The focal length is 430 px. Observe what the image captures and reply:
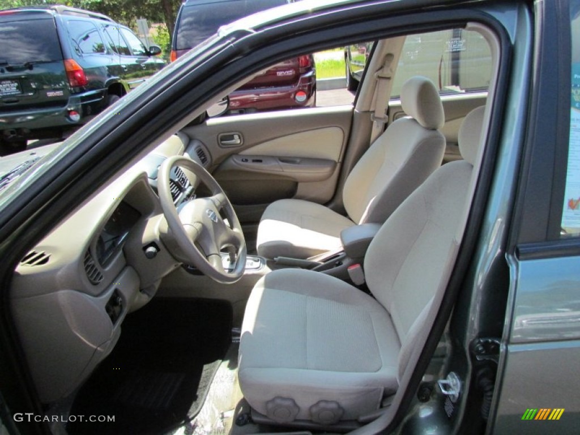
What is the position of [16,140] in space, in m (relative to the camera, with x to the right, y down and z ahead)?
(-3.44, -0.97, 5.43)

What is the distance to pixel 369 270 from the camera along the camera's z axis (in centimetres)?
174

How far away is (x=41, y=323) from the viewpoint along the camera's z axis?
117cm

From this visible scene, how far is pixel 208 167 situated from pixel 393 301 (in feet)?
6.02

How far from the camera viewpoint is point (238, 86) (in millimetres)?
985

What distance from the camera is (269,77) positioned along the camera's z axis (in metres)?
4.65

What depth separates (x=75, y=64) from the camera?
5.22 meters

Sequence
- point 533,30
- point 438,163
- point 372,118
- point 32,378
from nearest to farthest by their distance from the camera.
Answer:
point 533,30
point 32,378
point 438,163
point 372,118

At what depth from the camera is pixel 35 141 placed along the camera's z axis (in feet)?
19.4

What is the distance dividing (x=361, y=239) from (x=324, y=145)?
128cm

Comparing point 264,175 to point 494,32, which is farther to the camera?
point 264,175

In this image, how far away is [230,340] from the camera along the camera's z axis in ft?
6.77

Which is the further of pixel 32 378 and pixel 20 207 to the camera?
pixel 32 378

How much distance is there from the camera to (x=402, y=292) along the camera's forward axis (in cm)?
158

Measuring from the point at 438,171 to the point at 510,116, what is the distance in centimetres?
70

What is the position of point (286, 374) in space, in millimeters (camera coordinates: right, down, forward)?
(-11, 466, 1278)

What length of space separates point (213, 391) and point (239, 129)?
184cm

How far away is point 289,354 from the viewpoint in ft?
4.64

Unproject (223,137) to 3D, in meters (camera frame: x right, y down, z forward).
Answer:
(-0.47, -0.56, 3.06)

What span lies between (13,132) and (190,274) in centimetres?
456

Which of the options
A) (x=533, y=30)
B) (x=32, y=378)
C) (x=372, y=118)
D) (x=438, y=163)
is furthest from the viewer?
(x=372, y=118)

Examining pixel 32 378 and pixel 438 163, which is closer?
pixel 32 378

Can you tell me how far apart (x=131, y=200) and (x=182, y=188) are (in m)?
0.44
